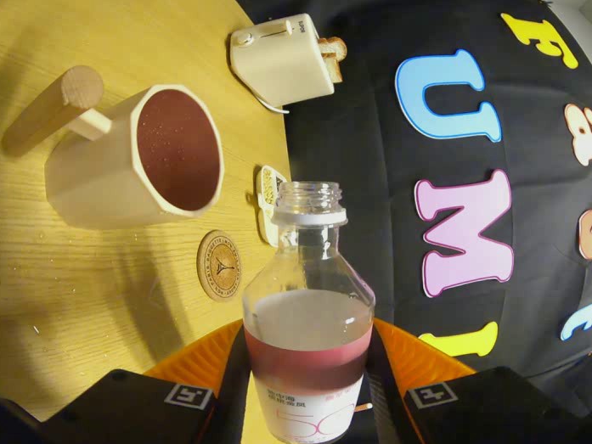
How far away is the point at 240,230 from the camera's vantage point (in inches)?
14.51

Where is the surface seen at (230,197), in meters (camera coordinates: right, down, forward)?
(-0.087, -0.037, 0.362)

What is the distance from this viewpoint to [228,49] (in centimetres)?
40.9

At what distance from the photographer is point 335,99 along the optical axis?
0.686m

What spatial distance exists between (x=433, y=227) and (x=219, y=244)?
1.855ft

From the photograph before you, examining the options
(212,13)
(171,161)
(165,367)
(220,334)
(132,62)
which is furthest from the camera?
(212,13)

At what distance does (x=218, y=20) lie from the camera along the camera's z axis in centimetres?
37.9

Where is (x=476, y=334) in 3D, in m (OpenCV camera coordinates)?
(0.543, 0.413, 0.660)

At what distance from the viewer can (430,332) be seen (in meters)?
0.690

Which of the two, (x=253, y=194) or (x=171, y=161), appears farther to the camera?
(x=253, y=194)

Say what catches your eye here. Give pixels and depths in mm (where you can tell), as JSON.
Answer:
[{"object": "cream-coloured faceted cup", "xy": [136, 157], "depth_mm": 92}, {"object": "small round brown coaster", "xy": [219, 266], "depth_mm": 296}, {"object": "clear glass bottle", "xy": [307, 314]}, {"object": "cream toaster", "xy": [280, 60], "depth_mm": 381}, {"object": "light wooden desk", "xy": [18, 272]}]

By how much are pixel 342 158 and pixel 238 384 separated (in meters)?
0.675

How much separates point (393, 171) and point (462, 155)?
0.202m

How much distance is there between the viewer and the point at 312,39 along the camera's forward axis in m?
0.354

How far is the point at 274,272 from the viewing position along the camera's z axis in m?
0.112

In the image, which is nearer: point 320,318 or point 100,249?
point 320,318

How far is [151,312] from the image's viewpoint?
19.2 centimetres

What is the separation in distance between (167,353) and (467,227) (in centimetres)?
72.6
